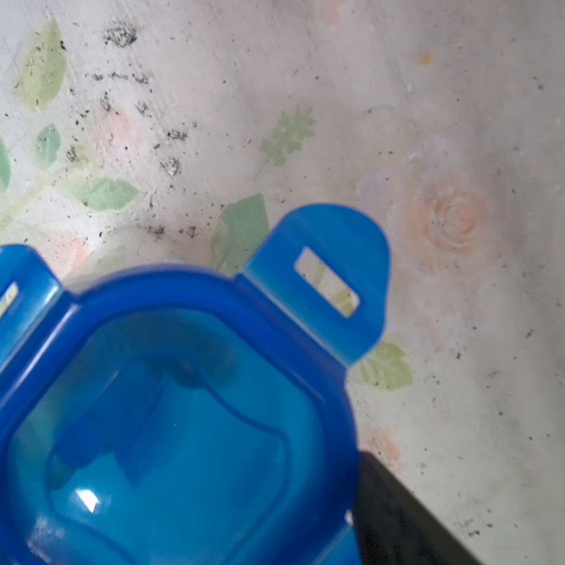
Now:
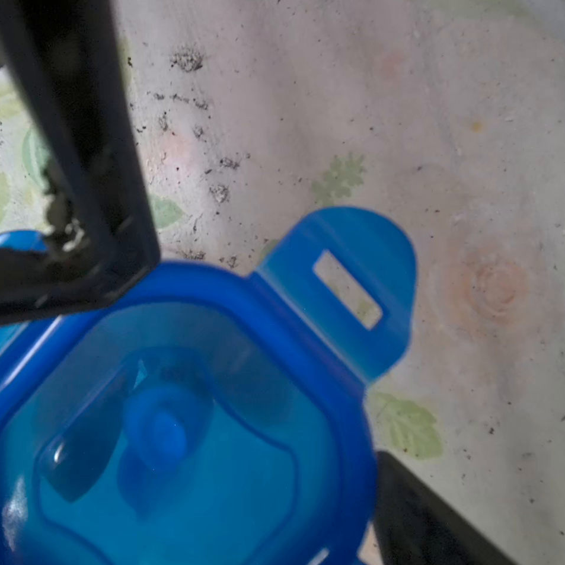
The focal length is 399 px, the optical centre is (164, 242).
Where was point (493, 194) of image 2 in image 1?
[447, 126]
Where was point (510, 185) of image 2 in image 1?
[463, 115]
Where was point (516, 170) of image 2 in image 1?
[469, 98]
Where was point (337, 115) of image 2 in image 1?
[280, 69]
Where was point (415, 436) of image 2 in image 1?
[385, 370]
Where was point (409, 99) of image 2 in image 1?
[354, 40]
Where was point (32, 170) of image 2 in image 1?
out of view
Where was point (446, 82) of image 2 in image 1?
[391, 16]
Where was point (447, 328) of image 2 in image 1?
[409, 265]
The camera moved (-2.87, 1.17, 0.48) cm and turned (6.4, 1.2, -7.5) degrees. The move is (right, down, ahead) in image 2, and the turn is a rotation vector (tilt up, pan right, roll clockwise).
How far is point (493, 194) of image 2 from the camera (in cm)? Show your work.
Match in image 1: (447, 126)
Lens distortion: small, but non-square pixels can throw off triangulation
Depth ≈ 23.1 cm
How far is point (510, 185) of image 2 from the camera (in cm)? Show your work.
Match in image 1: (463, 115)
Lens distortion: small, but non-square pixels can throw off triangulation
Depth ≈ 23.1 cm
